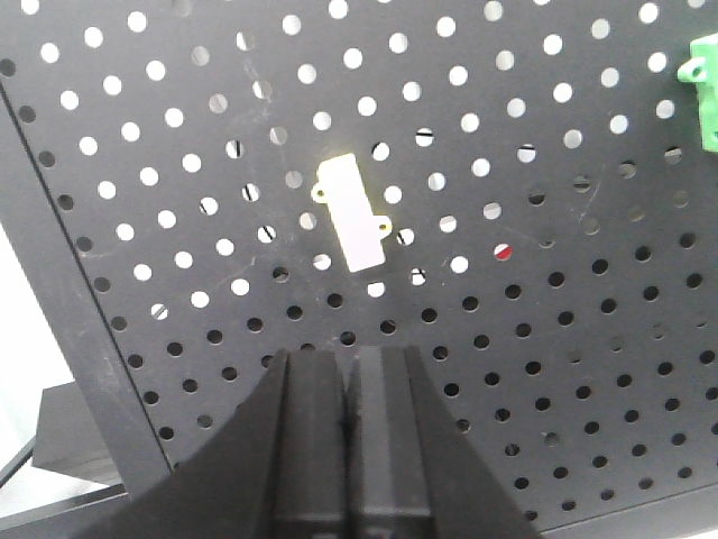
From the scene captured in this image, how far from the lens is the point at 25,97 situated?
0.18 metres

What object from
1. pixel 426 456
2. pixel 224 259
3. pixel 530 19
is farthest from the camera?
pixel 224 259

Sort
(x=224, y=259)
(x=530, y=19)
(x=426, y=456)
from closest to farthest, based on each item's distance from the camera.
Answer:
(x=426, y=456) → (x=530, y=19) → (x=224, y=259)

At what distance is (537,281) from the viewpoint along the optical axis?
0.20 metres

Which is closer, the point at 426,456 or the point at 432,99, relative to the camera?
the point at 426,456

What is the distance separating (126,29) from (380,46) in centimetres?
8.1

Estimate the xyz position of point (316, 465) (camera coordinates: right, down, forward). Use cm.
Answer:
(-0.4, 3.2, 8.0)

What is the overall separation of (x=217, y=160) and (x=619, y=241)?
0.467ft

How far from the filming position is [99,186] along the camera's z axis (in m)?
0.19

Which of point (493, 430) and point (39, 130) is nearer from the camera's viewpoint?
point (39, 130)

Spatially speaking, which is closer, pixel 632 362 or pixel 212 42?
pixel 212 42

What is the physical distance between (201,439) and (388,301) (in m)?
0.09

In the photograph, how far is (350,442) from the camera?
8.8 cm

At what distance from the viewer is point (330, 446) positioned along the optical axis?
8.4 cm

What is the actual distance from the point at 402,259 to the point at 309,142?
53 millimetres

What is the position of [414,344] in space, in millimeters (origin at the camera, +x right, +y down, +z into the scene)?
(25, 37, 204)

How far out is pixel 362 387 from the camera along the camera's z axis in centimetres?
9.6

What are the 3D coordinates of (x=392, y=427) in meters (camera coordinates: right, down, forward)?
(0.007, 0.028, 0.086)

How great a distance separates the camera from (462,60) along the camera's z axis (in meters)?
0.18

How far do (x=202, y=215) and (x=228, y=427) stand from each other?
12.0 cm

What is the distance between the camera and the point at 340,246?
0.649 feet

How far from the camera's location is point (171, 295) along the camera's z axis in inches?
7.90

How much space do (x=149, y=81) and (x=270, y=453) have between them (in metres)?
0.14
